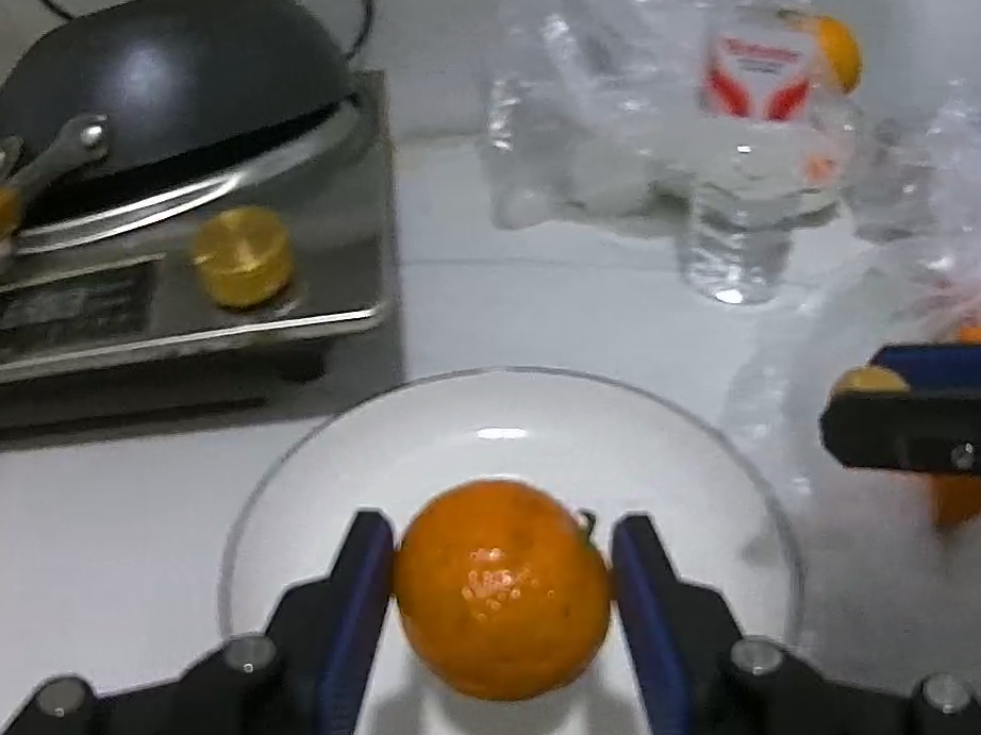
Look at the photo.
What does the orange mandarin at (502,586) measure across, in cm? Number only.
3.8
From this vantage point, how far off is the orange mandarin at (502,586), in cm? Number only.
10.5
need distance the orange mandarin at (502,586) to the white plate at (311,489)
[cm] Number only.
13.8
